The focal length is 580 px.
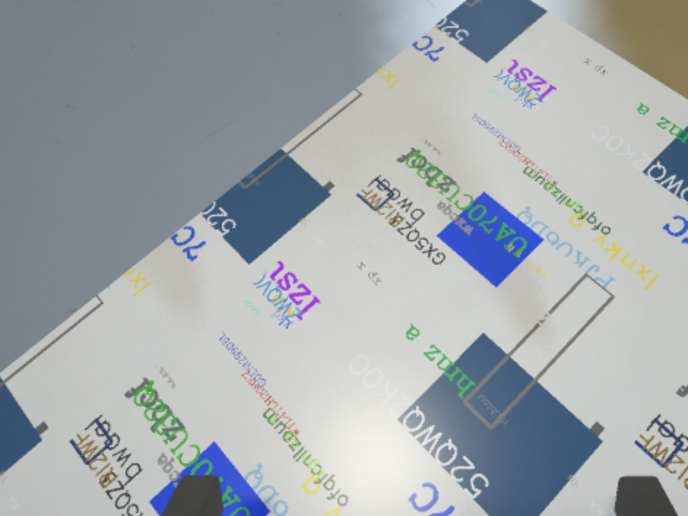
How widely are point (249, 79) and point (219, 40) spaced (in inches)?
0.94

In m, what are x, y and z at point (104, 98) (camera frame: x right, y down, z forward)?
(-0.086, -0.058, 0.223)

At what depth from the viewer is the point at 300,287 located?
0.168 metres

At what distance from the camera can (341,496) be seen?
0.143m

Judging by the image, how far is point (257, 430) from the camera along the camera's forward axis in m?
0.153

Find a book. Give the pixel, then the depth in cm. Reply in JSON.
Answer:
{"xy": [433, 353], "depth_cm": 15.4}

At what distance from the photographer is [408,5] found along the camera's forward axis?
22.1 centimetres

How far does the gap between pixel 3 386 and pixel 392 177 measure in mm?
123

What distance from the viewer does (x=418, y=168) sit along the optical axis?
17.8 centimetres

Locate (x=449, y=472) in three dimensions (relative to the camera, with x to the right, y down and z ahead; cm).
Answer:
(2.6, 5.3, 14.1)

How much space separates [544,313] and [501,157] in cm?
5.1

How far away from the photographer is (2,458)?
0.162 m

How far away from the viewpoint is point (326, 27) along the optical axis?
0.728ft

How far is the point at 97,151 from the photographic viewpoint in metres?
0.213

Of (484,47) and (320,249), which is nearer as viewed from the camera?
(320,249)

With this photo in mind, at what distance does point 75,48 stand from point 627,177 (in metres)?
0.207
